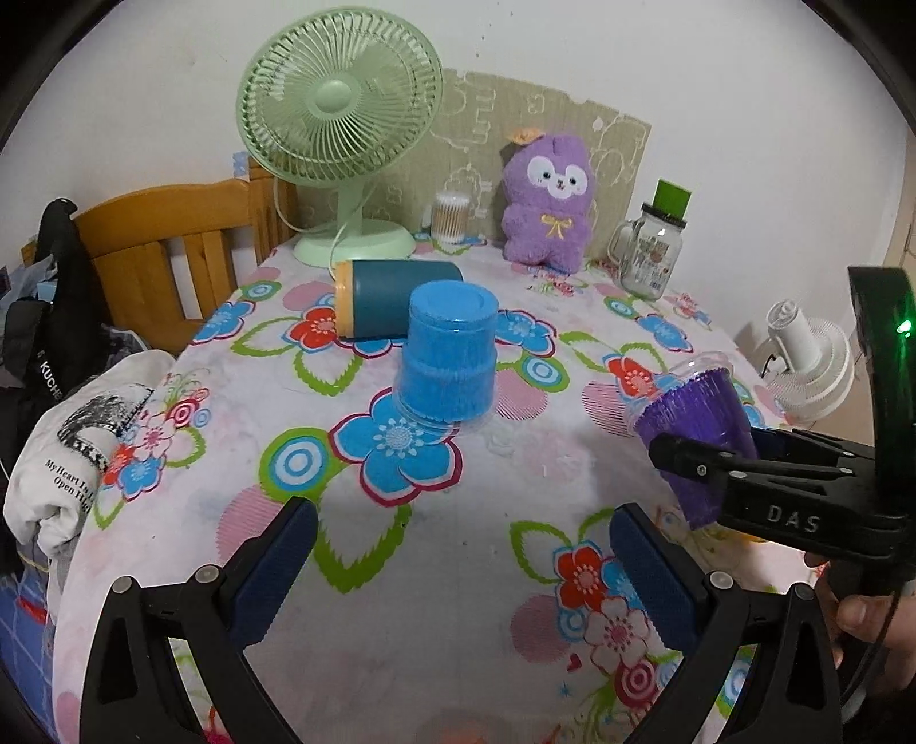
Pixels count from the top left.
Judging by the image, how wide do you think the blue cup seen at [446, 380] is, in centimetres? 5.7 cm
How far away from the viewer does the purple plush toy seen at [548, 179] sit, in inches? 16.3 in
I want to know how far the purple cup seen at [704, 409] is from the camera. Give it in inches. 5.9 in
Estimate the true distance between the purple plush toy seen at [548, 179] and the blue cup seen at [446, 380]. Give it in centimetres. 38.4 cm
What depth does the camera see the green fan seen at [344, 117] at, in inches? 9.7 in
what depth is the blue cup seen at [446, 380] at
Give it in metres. 0.211 m
